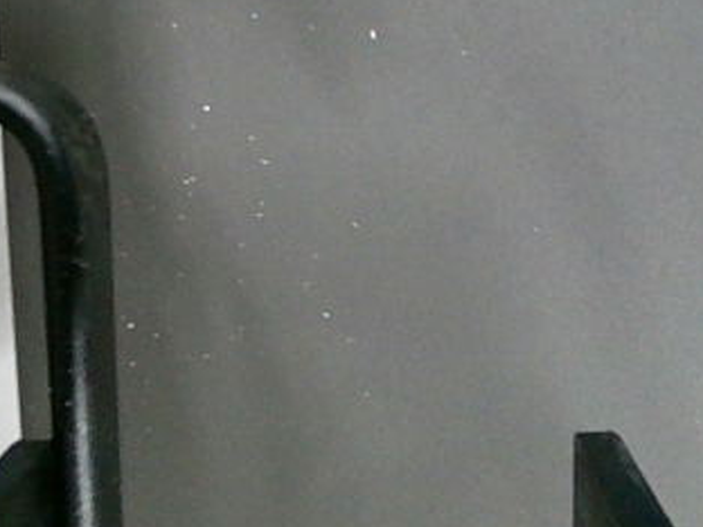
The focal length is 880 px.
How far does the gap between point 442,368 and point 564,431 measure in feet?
0.157

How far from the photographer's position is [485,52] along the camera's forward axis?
0.891 ft

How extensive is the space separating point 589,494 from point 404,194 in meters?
0.158

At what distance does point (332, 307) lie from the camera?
0.998 ft

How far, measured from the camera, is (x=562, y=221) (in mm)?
286

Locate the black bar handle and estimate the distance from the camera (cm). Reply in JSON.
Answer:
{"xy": [79, 289], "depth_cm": 13.4}

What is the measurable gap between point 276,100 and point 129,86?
4.9cm

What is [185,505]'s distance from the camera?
0.335 meters

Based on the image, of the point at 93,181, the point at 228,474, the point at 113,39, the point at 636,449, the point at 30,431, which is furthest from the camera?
the point at 228,474

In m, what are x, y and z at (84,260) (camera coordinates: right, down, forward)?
(-0.040, -0.001, 0.133)

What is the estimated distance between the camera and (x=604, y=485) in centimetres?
13.4

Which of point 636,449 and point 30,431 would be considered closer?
point 30,431

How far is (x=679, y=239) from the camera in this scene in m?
0.284

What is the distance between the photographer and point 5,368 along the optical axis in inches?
7.03

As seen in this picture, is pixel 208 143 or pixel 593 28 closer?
pixel 593 28

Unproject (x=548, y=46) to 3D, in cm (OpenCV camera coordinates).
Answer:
(6.2, -6.9, 26.9)

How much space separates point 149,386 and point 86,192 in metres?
0.198

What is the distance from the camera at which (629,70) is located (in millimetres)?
268
